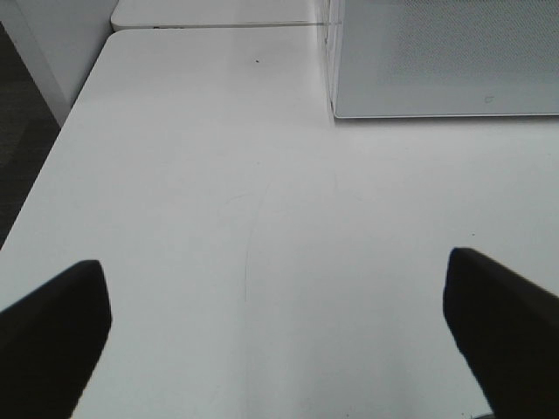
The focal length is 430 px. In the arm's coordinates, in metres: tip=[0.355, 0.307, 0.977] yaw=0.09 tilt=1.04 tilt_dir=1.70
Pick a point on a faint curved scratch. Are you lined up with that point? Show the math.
Faint curved scratch: at (237, 197)
Spot straight below the gripper: below the picture
Offset right in the picture: about -0.056 m
Offset up in the picture: about 0.237 m
Picture right, in the arm's axes = (cos(yaw), sin(yaw)) = (cos(0.09), sin(0.09)) = (0.996, 0.090)
Picture up, in the arm's axes = (-sin(yaw), cos(yaw)) = (-0.090, 0.996)
Move = offset right * picture right + offset up * picture up = -0.056 * (0.996, 0.090) + 0.237 * (-0.090, 0.996) = (-0.077, 0.231) m
Target = tip + move = (0.355, 0.307) + (-0.077, 0.231) = (0.278, 0.538) m
Distance to move = sqrt((-0.077)^2 + 0.231^2) = 0.243 m
Lined up (within 0.02 m)? 0.243 >= 0.02, so no
